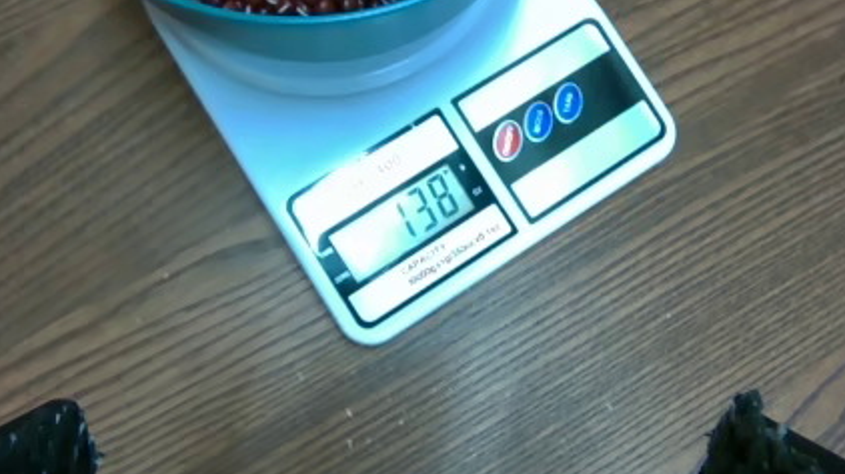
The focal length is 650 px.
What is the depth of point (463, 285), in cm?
23.7
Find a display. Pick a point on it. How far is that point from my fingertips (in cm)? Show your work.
Where the fingertips would meet: pixel (405, 439), depth ≈ 9.5 cm
Display: pixel (429, 207), depth ≈ 24.0 cm
Forward = object depth − fingertip depth = 24.0 − 9.5 = 14.5 cm
Right of the fingertips ≈ 0.7 cm
Down from the fingertips ≈ -3.5 cm
Distance = √(forward² + right² + down²) = √(14.5² + 0.7² + (-3.5)²) = 14.9 cm
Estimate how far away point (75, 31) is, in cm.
26.9
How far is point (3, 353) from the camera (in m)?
0.240
